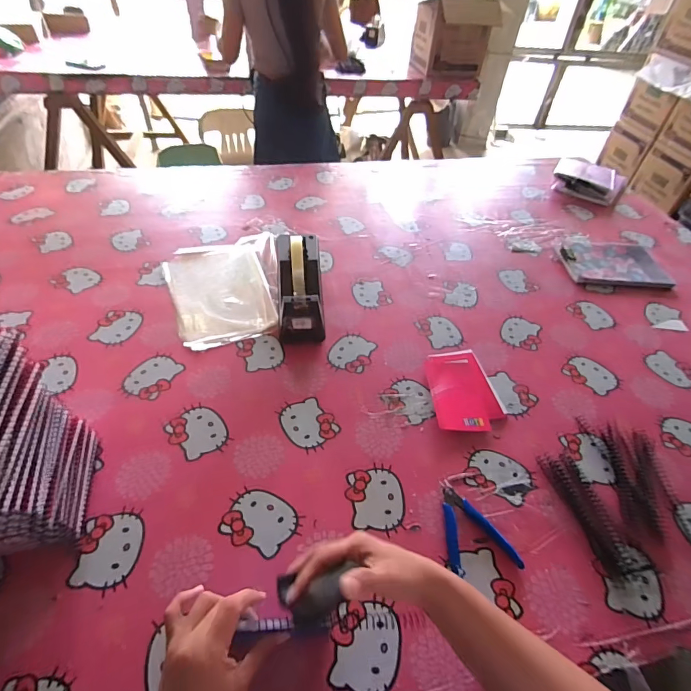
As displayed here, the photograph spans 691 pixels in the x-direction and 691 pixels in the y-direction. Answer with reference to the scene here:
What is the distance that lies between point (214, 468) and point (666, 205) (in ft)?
7.752

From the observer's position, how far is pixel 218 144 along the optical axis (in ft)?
7.677

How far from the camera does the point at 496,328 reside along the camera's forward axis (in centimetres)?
73.5

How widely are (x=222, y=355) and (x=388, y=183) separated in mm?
742

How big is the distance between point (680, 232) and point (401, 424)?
1.001 metres

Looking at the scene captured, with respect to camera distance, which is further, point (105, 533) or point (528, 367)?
point (528, 367)

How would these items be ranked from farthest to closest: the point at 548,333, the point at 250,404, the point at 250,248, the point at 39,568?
the point at 250,248
the point at 548,333
the point at 250,404
the point at 39,568

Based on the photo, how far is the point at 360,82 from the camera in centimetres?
180.3

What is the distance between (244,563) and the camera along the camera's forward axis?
453 mm

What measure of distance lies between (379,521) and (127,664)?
0.960 ft

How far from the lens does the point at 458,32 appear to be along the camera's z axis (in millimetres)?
1737

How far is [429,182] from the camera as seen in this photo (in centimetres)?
116.7

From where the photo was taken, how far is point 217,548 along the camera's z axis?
462mm

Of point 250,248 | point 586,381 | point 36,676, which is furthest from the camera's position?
point 250,248

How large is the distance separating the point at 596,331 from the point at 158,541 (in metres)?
0.791

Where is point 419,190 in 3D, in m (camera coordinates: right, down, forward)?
(0.205, -0.429, 1.097)

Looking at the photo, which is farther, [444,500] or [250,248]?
[250,248]

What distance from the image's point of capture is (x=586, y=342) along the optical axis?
2.373 ft

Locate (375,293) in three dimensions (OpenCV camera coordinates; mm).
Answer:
(60, -103, 784)

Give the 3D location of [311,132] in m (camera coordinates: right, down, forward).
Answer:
(-0.146, -0.917, 1.706)

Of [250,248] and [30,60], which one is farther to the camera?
[30,60]

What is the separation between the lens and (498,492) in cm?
52.7

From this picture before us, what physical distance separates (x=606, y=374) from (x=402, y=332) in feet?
1.144
